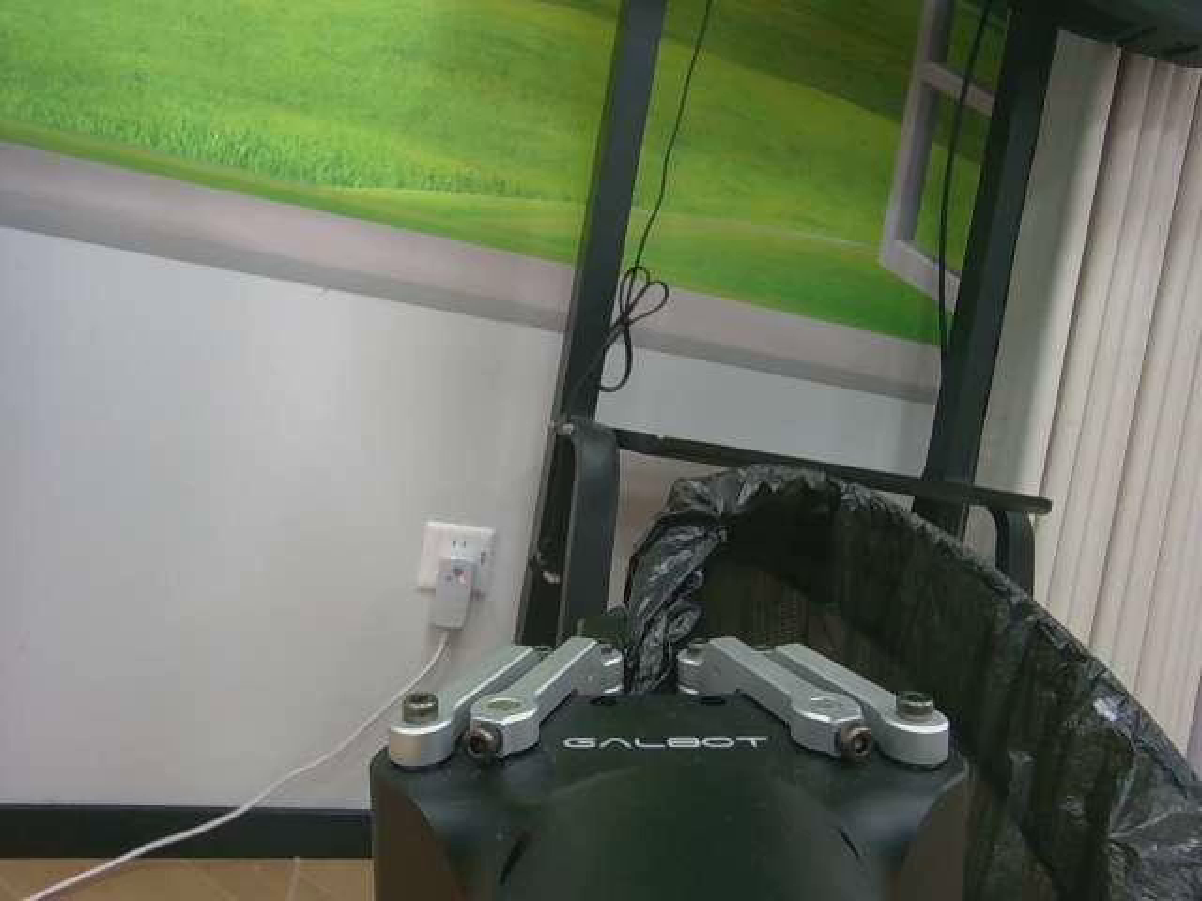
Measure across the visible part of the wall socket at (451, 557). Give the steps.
Real span ≈ 8.4 cm
Opposite edges: (421, 554), (490, 561)
Span in the image = sqrt((490 - 421)^2 + (561 - 554)^2) = 69 px
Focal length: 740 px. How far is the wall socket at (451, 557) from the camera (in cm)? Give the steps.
Depth = focal length * real span / span in the image = 740 * 8.4 / 69 = 90.1 cm
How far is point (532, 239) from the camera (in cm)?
90.0
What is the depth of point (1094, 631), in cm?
100.4
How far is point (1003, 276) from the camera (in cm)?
93.7
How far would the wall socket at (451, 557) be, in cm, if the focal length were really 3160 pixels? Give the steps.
Depth = focal length * real span / span in the image = 3160 * 8.4 / 69 = 384.7 cm
